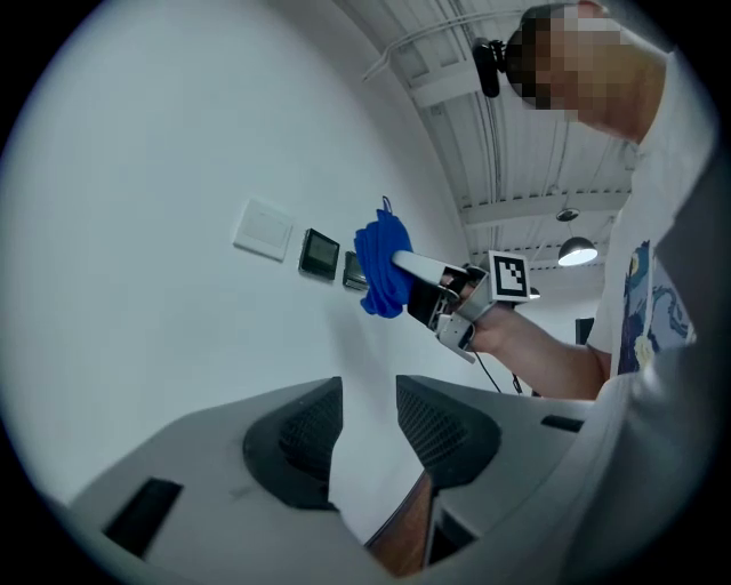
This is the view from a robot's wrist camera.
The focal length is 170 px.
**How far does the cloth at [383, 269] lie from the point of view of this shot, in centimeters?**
approximately 23.6 centimeters

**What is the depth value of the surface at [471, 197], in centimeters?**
approximately 201.6 centimeters

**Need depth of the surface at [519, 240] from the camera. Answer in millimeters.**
approximately 2725 millimeters

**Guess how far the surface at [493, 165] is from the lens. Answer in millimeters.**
approximately 1411 millimeters

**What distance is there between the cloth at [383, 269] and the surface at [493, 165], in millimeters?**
approximately 2299 millimeters

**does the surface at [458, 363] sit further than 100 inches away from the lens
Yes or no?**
no

